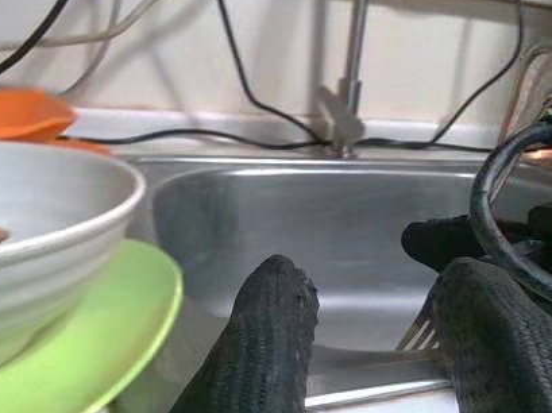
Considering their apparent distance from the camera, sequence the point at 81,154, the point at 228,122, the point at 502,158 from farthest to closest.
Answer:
1. the point at 228,122
2. the point at 81,154
3. the point at 502,158

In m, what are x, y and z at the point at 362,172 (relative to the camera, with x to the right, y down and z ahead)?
(0.101, -0.039, 0.625)

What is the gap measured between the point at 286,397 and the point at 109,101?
60.8 cm

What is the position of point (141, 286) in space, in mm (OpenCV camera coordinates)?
(-62, 38, 257)

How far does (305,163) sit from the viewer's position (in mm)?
613

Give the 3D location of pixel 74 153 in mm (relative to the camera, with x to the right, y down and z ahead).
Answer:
(-95, -25, 273)

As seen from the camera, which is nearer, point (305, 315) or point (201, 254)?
point (305, 315)

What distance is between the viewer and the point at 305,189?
0.606 meters

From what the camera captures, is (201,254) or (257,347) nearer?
(257,347)

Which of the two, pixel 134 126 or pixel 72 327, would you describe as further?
pixel 134 126

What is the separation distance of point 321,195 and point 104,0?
29.8 centimetres

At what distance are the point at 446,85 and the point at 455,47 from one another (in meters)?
0.049

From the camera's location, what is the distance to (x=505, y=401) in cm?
6.5

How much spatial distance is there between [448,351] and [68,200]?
213mm

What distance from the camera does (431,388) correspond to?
22.8 cm

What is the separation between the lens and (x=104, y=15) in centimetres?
59.2

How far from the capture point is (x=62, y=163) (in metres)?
0.272

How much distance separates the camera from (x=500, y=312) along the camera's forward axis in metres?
0.074

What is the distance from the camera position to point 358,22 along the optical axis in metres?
0.605

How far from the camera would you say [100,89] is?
62.3cm

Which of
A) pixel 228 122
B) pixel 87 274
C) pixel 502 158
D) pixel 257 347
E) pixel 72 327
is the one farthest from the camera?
pixel 228 122

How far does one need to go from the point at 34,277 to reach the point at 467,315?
0.423 ft

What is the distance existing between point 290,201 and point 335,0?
250mm
